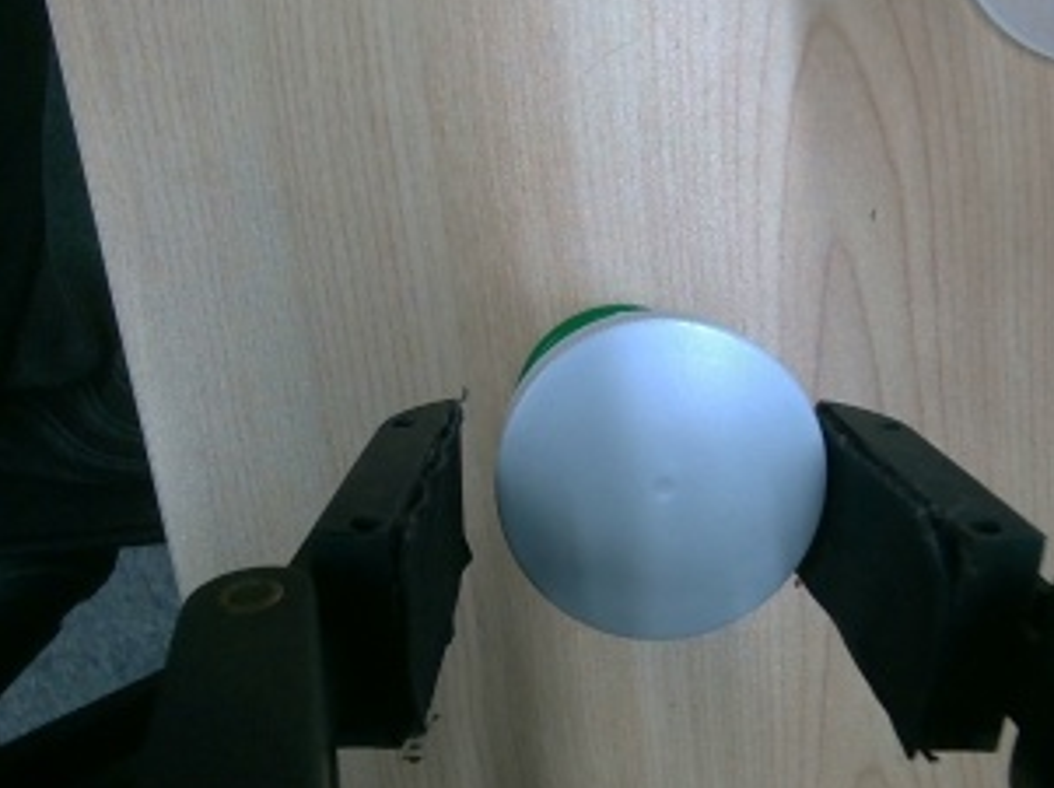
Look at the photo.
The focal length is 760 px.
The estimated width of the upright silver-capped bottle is 37 mm.
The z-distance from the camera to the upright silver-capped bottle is 84 mm.
